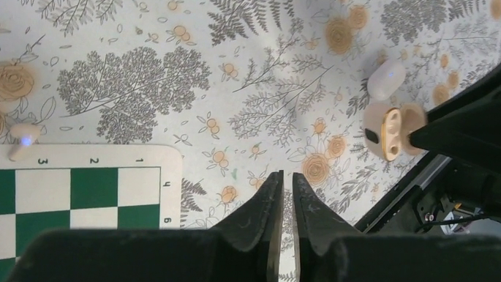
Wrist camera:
Robot self-check: advance 9 cm in gripper direction; still short of the chessboard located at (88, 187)? Yes or no? Answer: No.
sideways offset the chessboard vs gripper
Tell me briefly. Answer: Best guess: 18.1 cm to the left.
